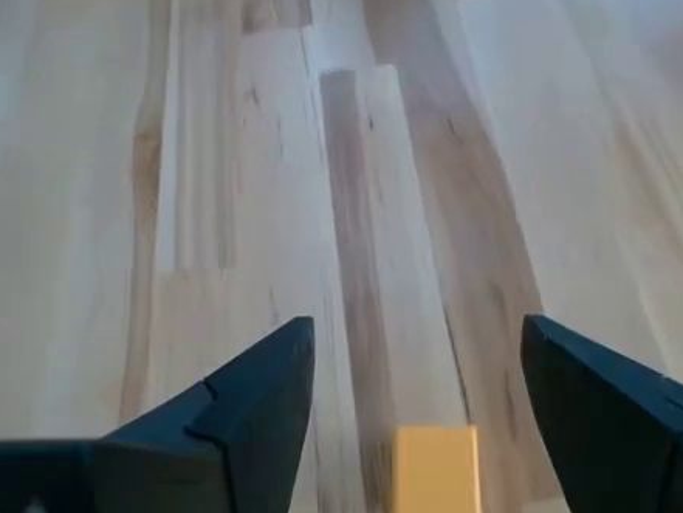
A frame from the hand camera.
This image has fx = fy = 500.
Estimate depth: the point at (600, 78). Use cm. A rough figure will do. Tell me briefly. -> Somewhere near 26 cm.
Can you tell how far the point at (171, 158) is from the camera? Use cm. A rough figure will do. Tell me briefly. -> Estimated at 27 cm.
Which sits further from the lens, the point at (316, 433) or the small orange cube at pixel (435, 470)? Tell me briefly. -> The point at (316, 433) is the more distant one.
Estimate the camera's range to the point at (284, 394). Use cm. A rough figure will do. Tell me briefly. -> The point at (284, 394) sits about 8 cm away.
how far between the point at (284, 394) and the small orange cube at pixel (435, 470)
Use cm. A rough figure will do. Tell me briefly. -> Close to 11 cm.
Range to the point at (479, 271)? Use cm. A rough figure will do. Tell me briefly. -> It's 23 cm away.
